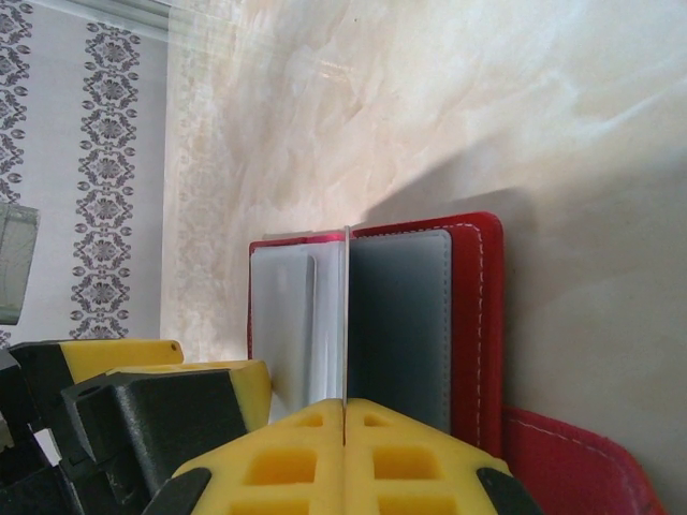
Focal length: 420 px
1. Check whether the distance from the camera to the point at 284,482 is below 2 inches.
nope
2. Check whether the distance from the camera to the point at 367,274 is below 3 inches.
nope
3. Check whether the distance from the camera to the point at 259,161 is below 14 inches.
yep
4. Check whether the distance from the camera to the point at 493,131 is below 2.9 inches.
nope
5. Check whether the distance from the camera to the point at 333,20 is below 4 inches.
nope
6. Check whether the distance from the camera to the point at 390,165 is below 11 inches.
yep
